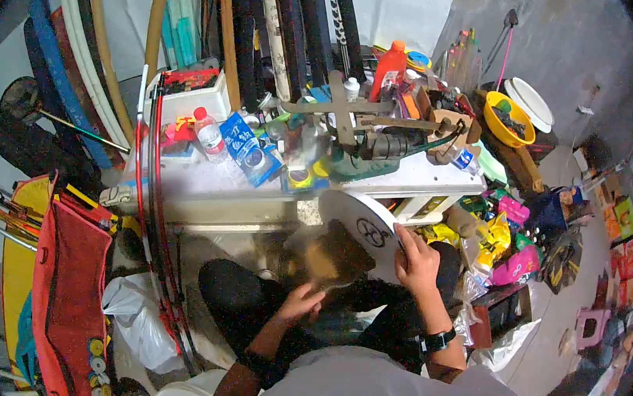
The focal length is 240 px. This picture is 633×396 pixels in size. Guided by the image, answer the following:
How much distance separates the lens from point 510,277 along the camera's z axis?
0.839m

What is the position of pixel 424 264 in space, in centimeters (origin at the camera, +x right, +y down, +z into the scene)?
(17.8, 11.0, 35.6)

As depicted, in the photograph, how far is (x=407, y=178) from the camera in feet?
2.250

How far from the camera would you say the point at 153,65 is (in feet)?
2.288

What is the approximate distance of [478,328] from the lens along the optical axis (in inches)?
28.88

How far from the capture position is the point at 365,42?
34.29 inches

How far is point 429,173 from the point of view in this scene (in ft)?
2.288

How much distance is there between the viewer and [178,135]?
66.1cm

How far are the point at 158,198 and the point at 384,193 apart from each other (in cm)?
67.9

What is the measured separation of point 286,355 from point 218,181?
1.651 feet

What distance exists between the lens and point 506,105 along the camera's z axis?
31.48 inches

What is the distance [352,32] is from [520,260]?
1251 millimetres

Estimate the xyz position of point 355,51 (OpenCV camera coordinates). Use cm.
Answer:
(13.5, -50.4, 70.3)

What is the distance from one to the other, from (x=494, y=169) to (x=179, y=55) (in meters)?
1.387

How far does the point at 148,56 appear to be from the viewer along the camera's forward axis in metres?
0.668

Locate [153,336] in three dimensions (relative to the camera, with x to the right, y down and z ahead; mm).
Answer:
(-560, 475, 577)
